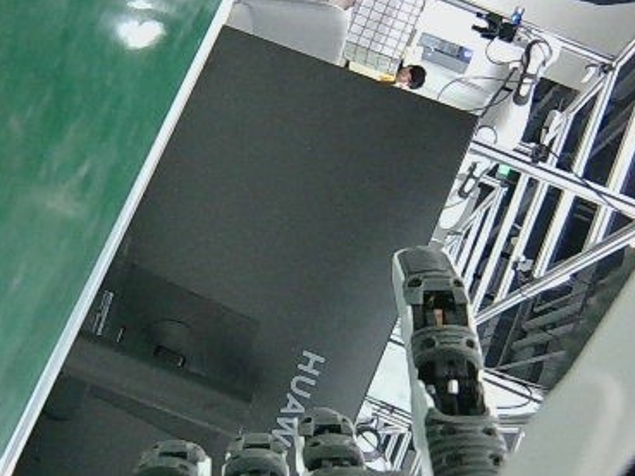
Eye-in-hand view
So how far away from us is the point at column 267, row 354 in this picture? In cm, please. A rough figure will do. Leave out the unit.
57

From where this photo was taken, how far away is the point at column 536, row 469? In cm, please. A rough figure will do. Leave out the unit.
7

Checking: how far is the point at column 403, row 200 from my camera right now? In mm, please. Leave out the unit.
560

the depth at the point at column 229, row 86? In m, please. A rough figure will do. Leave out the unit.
0.59

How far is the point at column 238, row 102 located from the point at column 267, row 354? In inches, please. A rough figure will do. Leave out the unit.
7

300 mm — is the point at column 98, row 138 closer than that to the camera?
Yes.

